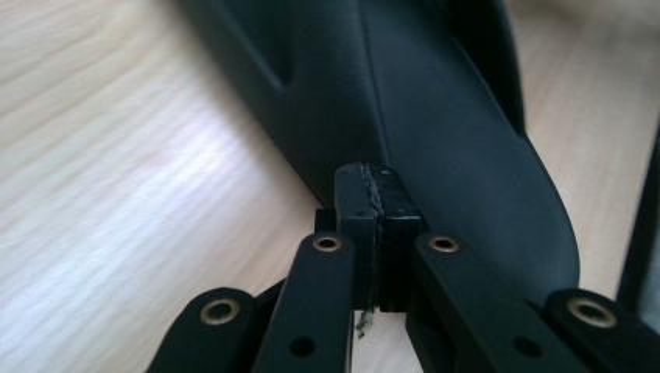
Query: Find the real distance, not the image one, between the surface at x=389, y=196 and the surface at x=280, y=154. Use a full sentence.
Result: In the real scene, the surface at x=389, y=196 and the surface at x=280, y=154 are separated by 6.3 cm, point to point.
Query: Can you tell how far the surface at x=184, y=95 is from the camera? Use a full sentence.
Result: Seen from the camera, the surface at x=184, y=95 lies at a depth of 12.9 cm.
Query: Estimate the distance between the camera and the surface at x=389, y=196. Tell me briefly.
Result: The camera depth at the surface at x=389, y=196 is 8.3 cm.
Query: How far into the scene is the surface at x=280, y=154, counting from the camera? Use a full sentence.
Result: The camera's distance to the surface at x=280, y=154 comes out to 13.5 cm.
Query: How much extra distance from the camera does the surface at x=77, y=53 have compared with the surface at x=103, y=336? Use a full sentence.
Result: Measured from the camera, the surface at x=77, y=53 sits behind the surface at x=103, y=336 by 2.1 cm.
